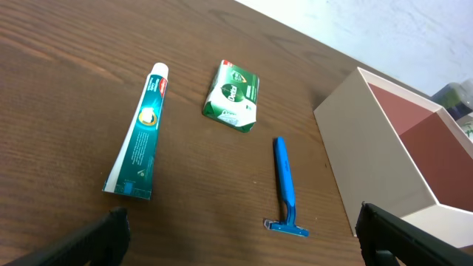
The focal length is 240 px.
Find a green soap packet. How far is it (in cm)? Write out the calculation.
Position in the image: (230, 102)
Edge pixels: (210, 85), (256, 105)
Size in pixels = sqrt((256 - 210)**2 + (105 - 85)**2) = 50 px
True size ~ 5.6 cm
Depth = focal length * true size / size in pixels = 240 * 5.6 / 50 = 26.9 cm
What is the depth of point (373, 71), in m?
0.643
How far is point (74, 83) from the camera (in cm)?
22.2
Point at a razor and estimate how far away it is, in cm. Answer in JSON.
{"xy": [284, 226], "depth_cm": 21.6}
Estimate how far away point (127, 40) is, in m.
0.290
